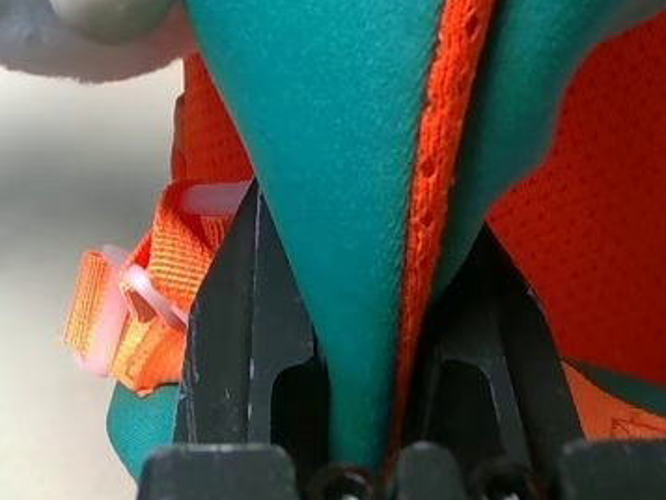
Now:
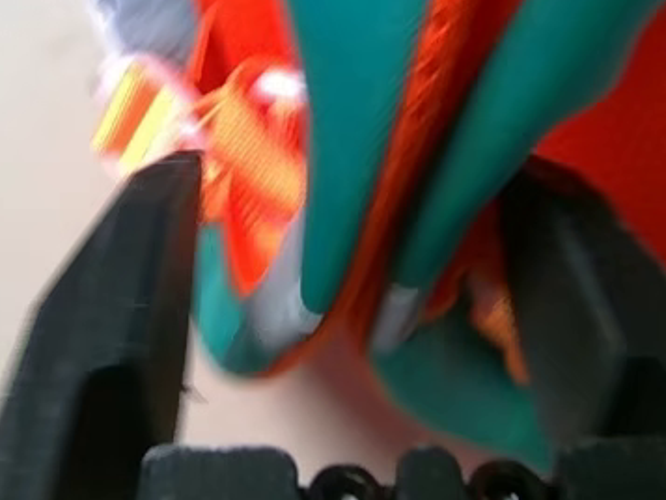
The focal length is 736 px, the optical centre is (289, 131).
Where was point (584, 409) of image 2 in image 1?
on the gripper
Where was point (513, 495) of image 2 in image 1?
on the gripper
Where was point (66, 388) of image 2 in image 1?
on the gripper
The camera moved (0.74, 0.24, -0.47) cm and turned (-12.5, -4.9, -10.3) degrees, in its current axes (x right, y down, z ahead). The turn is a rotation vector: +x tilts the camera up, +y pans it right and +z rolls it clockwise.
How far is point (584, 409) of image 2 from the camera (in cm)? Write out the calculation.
Match in image 1: it moves with the camera, so can't triangulate
Depth by eye ~ 8.3 cm
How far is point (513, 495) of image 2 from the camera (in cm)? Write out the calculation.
Match in image 1: it moves with the camera, so can't triangulate
Depth by eye ~ 6.5 cm
